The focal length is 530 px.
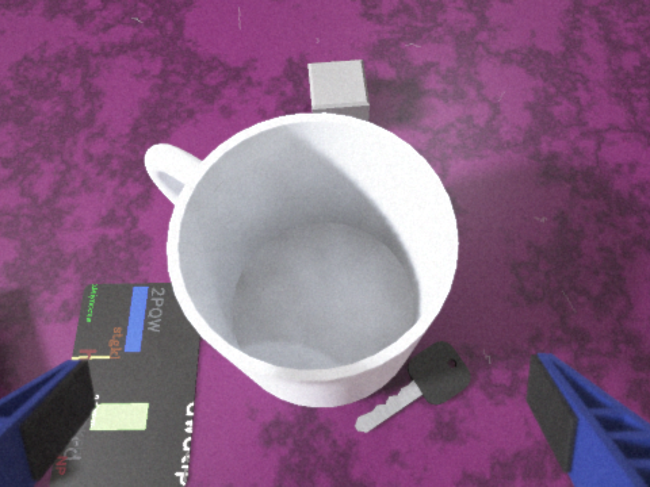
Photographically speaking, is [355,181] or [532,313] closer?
[355,181]

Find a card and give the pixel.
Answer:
(133, 390)

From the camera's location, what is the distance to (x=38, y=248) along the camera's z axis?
0.256 m

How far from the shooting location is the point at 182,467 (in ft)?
0.712

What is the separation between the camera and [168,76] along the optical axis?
0.292 meters

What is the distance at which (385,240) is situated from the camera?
24.2cm

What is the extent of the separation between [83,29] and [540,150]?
0.856 feet

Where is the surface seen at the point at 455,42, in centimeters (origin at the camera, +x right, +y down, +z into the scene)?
(7.5, -11.5, 29.5)

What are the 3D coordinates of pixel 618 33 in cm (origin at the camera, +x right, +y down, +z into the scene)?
(17.1, -12.2, 29.5)

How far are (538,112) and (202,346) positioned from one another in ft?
0.684

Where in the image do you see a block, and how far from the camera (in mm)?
[339,88], 252 mm

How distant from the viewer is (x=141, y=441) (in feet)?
0.726

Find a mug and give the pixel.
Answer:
(309, 252)

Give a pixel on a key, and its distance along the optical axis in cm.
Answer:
(424, 383), 22.3 cm

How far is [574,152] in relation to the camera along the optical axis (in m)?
0.267

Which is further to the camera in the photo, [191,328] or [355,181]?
[191,328]

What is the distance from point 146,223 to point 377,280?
11.4cm

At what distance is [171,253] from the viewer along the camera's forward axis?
15.9 cm

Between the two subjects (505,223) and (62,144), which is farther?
(62,144)

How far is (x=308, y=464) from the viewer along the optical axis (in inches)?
8.51

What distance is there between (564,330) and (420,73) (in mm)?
155
